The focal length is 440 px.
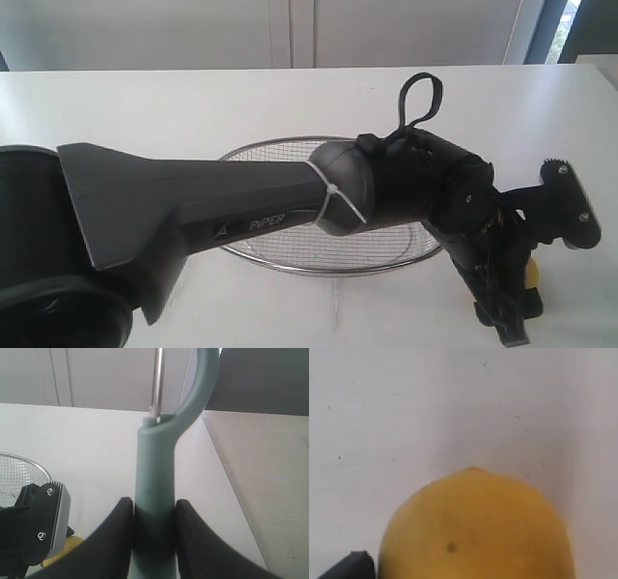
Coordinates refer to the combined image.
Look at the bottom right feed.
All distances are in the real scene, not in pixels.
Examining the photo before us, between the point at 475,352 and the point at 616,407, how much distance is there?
58mm

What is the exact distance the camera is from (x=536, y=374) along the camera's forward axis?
162 millimetres

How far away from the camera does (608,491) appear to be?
0.146 m

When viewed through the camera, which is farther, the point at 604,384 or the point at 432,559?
the point at 604,384

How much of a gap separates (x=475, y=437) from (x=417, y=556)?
0.070m

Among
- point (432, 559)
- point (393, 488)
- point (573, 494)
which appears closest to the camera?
point (432, 559)

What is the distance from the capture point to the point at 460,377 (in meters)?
0.171

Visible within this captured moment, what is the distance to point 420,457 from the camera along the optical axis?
169 mm

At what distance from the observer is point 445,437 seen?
0.551ft

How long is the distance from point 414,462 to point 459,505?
0.067m

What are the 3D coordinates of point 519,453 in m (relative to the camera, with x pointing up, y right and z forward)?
(0.004, 0.020, 0.158)

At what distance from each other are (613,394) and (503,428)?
0.135 ft

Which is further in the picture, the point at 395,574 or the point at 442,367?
the point at 442,367

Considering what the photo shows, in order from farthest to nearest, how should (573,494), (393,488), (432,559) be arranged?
(393,488)
(573,494)
(432,559)

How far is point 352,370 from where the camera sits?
187mm

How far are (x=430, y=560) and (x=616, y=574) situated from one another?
0.070 metres

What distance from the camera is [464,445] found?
0.165m

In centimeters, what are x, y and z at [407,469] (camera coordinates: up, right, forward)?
(-0.2, -2.1, 17.0)

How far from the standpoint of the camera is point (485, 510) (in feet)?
0.343

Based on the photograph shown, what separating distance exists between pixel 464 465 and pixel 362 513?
0.145 feet

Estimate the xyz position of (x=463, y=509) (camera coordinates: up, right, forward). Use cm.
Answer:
(-1.1, 0.0, 10.5)

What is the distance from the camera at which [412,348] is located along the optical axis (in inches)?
7.11

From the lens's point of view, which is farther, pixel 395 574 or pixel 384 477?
pixel 384 477
